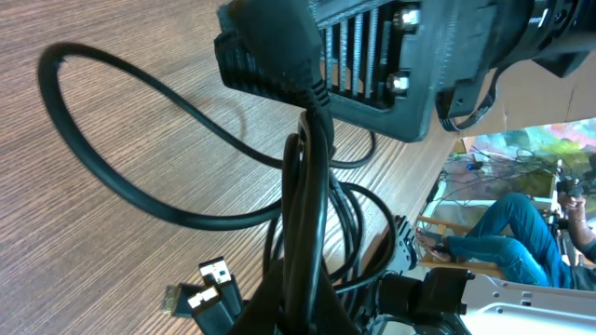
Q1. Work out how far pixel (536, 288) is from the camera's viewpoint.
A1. 33.1 centimeters.

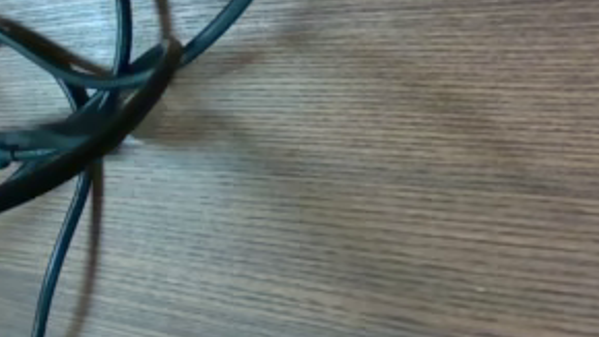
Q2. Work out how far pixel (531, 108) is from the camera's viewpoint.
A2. 21.4 centimeters.

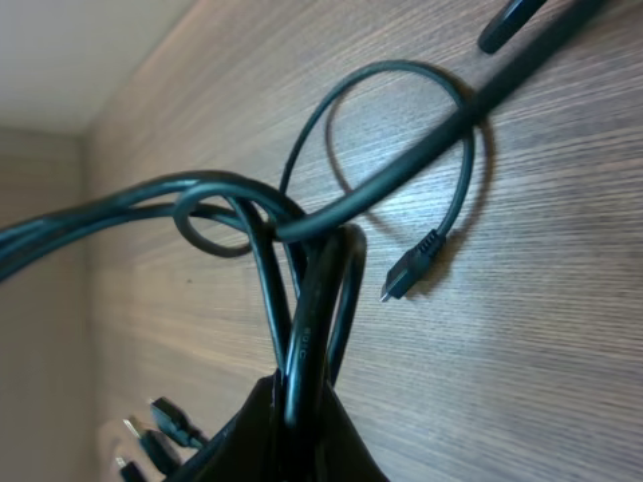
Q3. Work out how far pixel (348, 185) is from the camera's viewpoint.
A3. 29.0 centimeters.

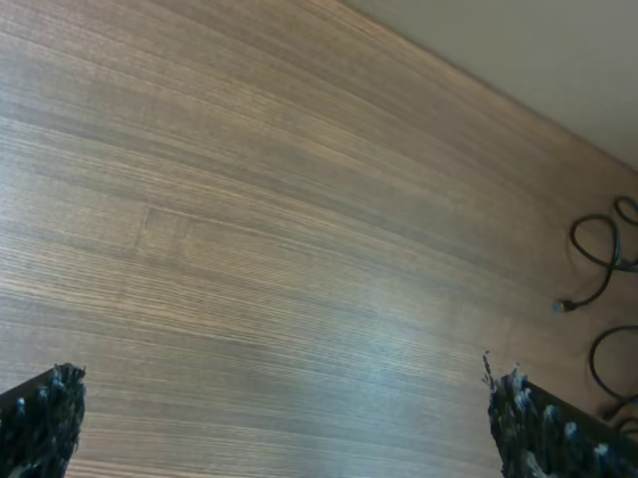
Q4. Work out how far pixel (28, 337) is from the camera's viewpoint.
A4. 33.3 centimeters.

